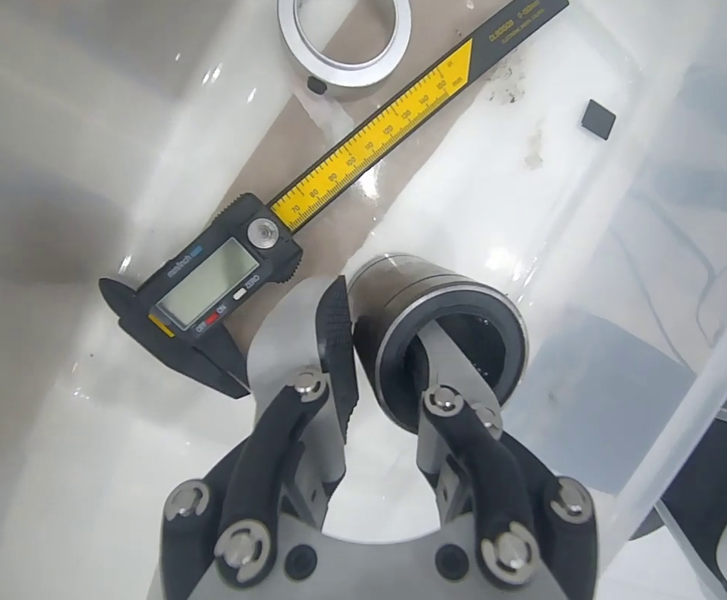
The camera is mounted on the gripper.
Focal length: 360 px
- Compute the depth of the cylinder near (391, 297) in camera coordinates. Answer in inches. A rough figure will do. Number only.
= 5
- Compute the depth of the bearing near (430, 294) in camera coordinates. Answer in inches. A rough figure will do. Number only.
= 5
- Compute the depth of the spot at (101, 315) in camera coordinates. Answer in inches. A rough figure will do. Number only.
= 6
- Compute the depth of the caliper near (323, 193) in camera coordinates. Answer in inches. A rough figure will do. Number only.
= 6
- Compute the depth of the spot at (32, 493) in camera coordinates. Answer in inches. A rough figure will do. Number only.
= 6
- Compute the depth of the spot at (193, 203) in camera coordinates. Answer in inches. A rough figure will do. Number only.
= 6
